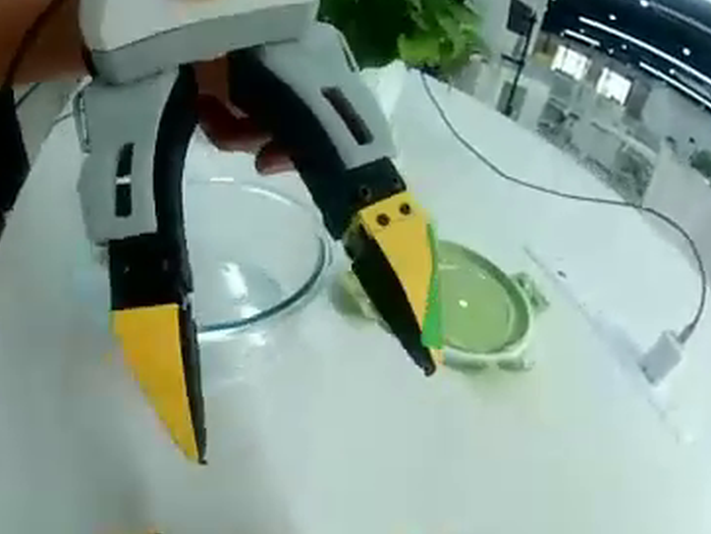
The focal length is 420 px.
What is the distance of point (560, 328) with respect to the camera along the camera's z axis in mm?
378

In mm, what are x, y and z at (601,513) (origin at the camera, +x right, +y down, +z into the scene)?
(184, 161, 221)

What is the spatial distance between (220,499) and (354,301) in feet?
0.617

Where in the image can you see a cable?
[566, 195]

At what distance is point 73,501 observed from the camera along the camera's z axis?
0.152 metres

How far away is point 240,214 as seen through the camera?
1.273 ft

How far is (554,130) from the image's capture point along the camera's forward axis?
419.1 cm

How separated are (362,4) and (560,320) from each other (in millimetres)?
530

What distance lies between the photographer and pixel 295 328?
0.956 ft

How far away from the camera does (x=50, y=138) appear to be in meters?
0.496

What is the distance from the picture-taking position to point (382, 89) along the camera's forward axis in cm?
69.9

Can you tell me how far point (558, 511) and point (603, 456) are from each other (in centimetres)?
7.8

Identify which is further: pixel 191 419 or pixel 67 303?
pixel 67 303

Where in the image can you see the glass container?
(252, 264)

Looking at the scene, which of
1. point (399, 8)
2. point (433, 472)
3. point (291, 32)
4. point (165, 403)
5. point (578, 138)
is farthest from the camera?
point (578, 138)

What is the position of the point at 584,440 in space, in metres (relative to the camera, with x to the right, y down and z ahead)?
(0.184, 0.124, 0.271)

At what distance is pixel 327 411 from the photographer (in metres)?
0.242

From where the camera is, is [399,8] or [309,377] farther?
[399,8]

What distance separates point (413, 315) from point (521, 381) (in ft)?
0.696

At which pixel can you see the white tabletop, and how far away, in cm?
(574,513), 21.8 cm
